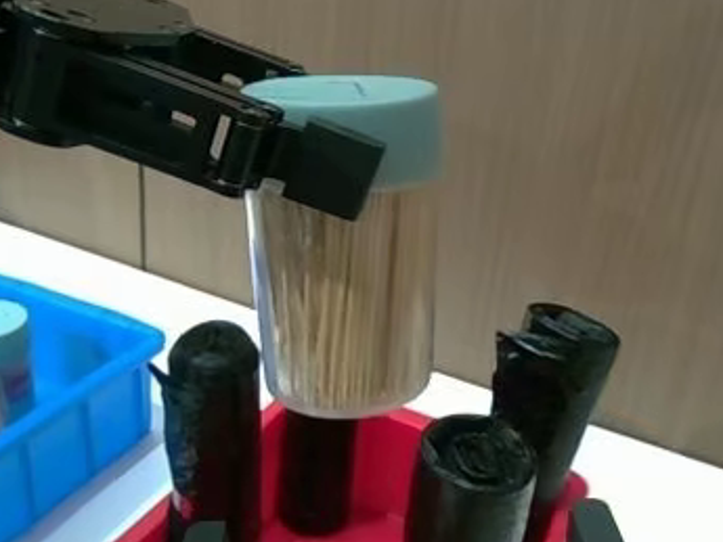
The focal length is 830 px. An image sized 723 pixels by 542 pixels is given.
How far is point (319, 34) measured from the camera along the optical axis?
599 millimetres

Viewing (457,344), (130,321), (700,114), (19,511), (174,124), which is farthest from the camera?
(457,344)

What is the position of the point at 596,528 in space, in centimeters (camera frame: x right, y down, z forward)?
(4.3, 4.7, 14.8)

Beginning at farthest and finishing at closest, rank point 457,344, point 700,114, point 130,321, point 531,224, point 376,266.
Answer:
1. point 457,344
2. point 531,224
3. point 130,321
4. point 700,114
5. point 376,266

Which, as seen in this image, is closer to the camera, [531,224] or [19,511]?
[19,511]

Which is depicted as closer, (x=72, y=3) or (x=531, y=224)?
(x=72, y=3)

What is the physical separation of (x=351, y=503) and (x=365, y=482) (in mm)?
17

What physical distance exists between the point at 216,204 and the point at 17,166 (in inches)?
9.12

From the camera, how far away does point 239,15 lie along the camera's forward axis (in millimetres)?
624

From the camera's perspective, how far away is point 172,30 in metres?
0.20

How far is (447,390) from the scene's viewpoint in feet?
2.08

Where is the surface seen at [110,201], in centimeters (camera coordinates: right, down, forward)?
(-22.7, -6.3, 75.2)

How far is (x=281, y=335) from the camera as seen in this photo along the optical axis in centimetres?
21.2

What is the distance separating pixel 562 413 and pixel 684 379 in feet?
0.74

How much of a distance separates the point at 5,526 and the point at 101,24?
352 millimetres

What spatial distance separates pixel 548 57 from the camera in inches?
20.82

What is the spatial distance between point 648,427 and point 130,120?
1.677 ft

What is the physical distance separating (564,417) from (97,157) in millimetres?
517

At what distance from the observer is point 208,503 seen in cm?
34.7

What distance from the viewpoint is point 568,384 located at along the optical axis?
0.37 m

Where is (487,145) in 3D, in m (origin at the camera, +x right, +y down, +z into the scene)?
(0.087, -0.087, 0.569)

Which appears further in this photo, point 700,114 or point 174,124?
point 700,114

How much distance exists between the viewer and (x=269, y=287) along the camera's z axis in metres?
0.21
